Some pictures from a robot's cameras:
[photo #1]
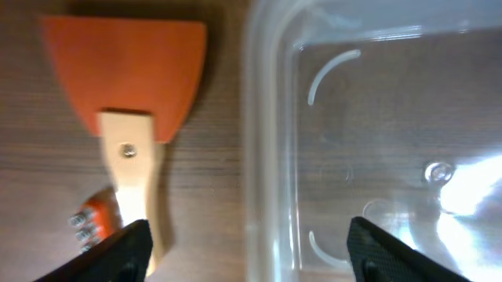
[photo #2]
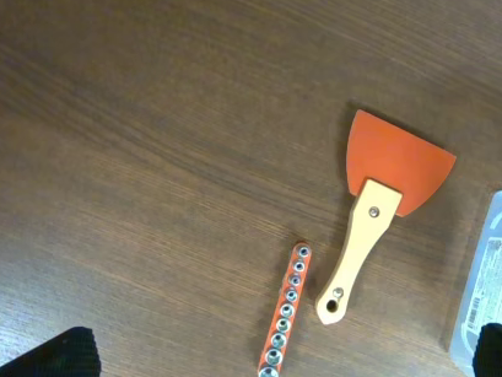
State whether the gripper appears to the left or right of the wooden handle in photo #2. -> left
